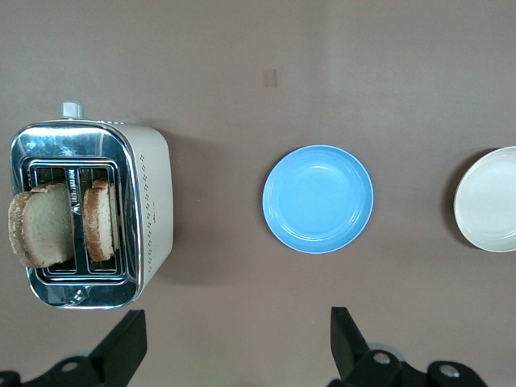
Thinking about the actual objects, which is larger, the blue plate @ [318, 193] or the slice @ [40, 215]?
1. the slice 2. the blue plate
2
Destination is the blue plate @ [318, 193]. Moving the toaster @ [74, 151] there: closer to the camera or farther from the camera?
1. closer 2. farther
2
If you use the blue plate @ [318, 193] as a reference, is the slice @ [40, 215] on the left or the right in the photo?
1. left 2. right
1
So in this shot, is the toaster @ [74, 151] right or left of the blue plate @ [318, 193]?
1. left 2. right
1
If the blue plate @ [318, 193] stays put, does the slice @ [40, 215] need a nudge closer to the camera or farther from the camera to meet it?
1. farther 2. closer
1
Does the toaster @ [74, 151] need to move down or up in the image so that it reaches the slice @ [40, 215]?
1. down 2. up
1
